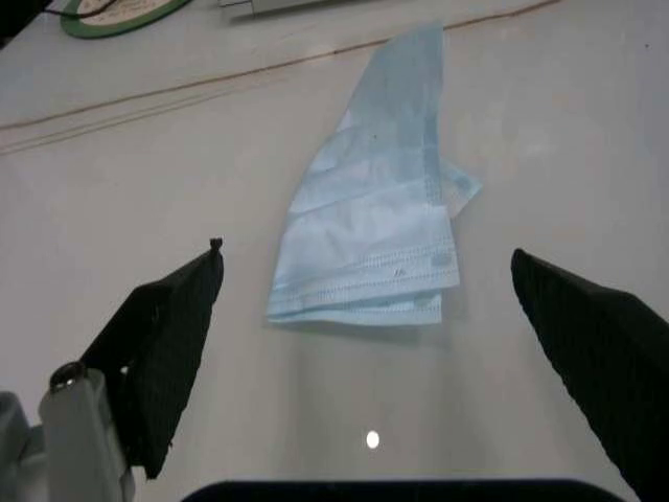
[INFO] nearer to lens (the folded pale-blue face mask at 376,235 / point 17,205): the folded pale-blue face mask at 376,235
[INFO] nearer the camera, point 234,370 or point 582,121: point 234,370
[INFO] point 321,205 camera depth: 0.191 m
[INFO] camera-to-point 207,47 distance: 0.324 m
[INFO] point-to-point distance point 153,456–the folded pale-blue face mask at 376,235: 0.127 m
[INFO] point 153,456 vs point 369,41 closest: point 153,456
